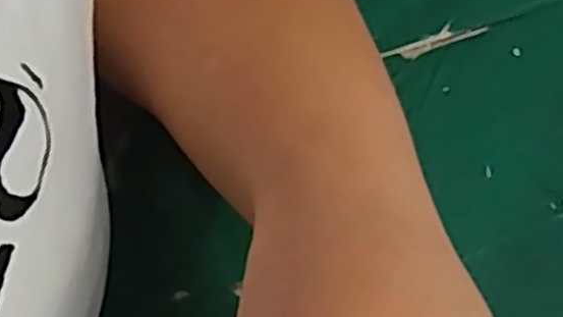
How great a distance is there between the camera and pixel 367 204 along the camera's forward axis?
0.601 feet

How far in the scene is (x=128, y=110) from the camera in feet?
1.11

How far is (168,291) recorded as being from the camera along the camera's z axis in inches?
12.28

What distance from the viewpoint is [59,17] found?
0.724 feet

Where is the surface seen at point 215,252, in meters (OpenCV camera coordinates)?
(-0.026, 0.037, 0.314)

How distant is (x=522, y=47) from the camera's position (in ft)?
1.10

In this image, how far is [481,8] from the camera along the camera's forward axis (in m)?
0.34

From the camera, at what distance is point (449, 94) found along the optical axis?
33.0 cm

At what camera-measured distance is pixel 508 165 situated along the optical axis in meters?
0.32

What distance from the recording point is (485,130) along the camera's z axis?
323 mm

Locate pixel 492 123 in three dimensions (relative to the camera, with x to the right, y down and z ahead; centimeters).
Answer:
(8.8, -1.4, 32.4)
